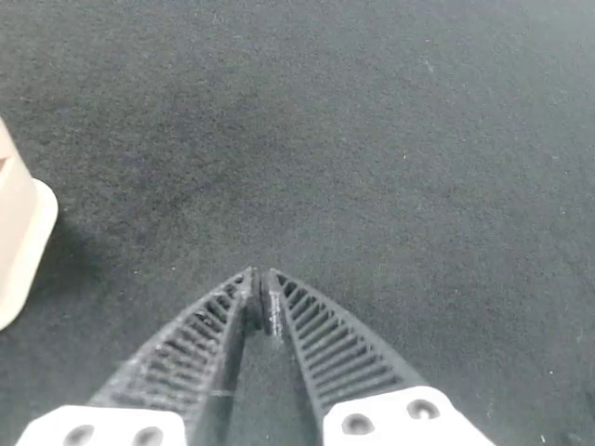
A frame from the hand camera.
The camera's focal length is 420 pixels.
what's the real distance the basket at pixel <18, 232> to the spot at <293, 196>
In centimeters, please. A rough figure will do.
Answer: Looks like 12cm.
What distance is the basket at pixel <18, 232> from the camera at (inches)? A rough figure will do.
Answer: Estimated at 6in.
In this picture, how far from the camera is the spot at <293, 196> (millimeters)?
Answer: The camera is 219mm from the spot at <293, 196>.
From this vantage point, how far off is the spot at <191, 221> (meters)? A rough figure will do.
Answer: It's about 0.20m away.
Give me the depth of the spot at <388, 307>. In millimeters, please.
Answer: Its depth is about 200mm.
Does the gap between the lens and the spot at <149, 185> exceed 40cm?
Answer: no
